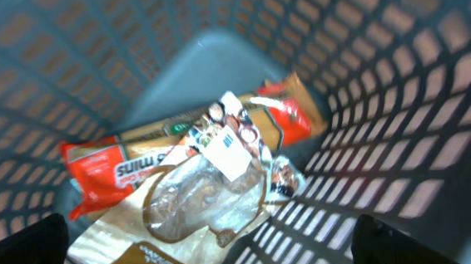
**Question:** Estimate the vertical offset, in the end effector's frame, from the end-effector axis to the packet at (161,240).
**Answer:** 0.152 metres down.

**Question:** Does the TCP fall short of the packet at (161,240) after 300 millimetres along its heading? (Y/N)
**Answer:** N.

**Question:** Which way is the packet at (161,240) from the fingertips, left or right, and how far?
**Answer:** 0.047 metres to the left.

